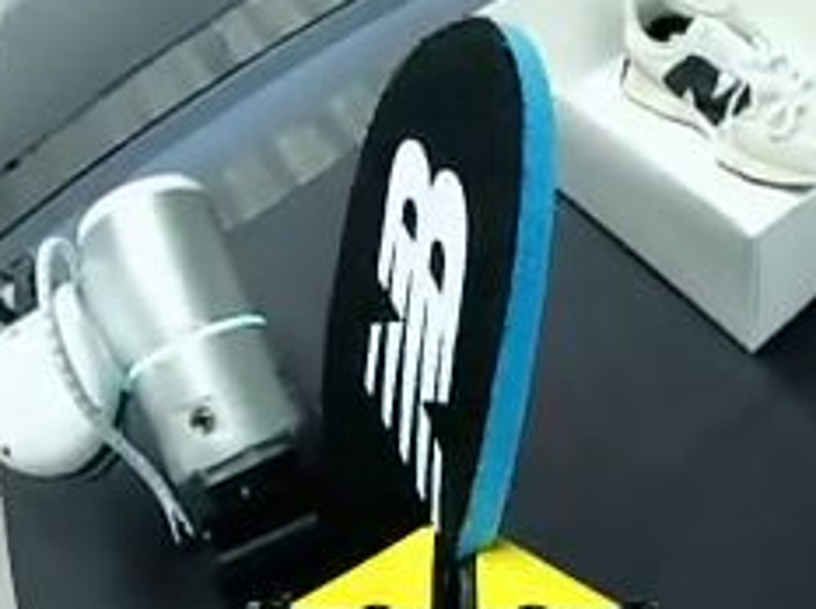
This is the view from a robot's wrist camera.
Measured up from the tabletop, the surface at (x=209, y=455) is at 0.172 m.
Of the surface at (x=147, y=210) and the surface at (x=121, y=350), the surface at (x=147, y=210) is higher.
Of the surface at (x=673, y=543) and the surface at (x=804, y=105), the surface at (x=673, y=543) is lower.
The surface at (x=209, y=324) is 0.205 m above the tabletop.
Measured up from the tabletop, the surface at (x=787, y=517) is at 0.000 m.
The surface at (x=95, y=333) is 0.229 m above the tabletop.
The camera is 0.491 m above the tabletop.
